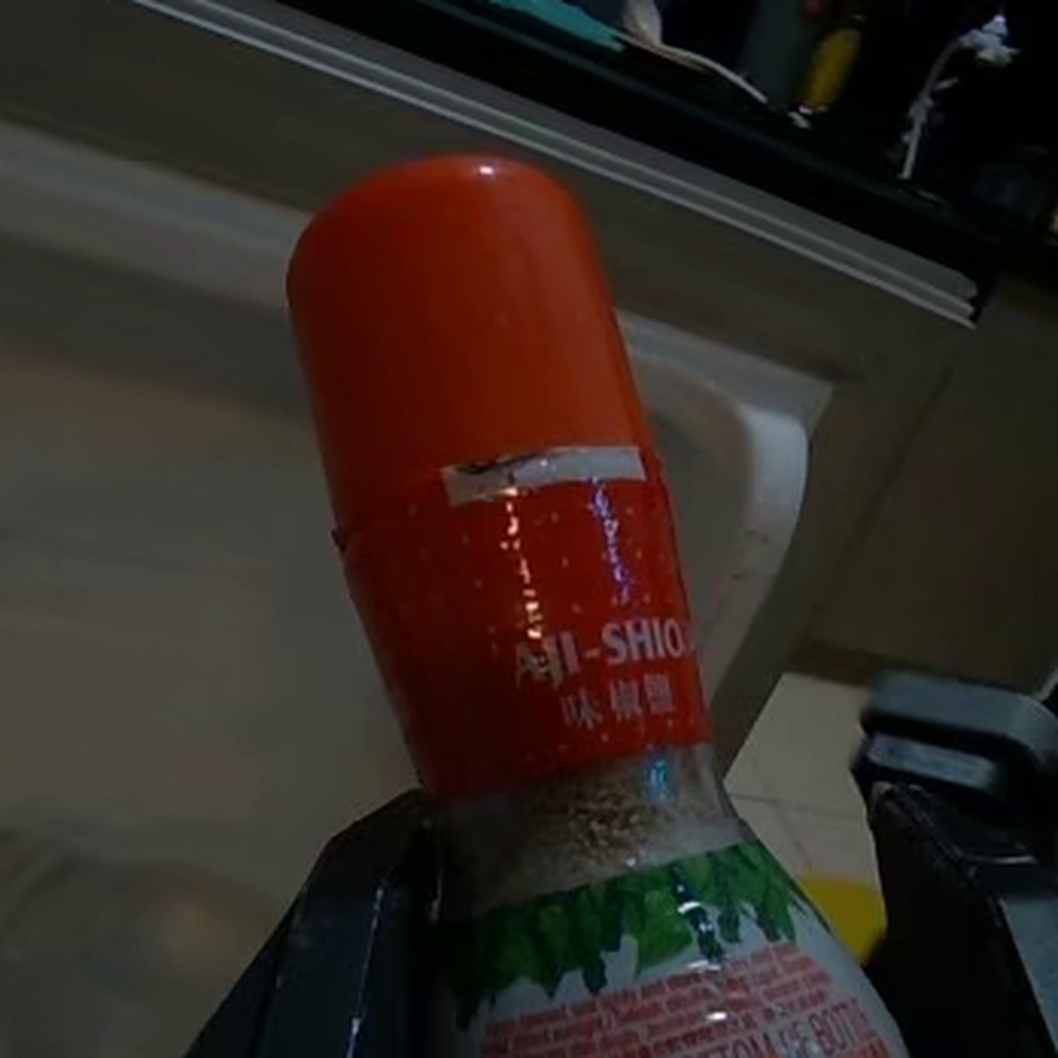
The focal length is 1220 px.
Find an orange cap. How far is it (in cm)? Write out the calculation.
Pixel: (451, 293)
Endpoints: (304, 366), (605, 290)
Span in pixels = √((605 - 304)² + (366 - 290)²) = 310 px
Actual span ≈ 2.4 cm
Distance from the camera = focal length × actual span / span in pixels = 1220 × 2.4 / 310 = 9.4 cm
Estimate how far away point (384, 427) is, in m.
0.091
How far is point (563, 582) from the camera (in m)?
0.087
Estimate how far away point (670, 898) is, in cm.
8.2
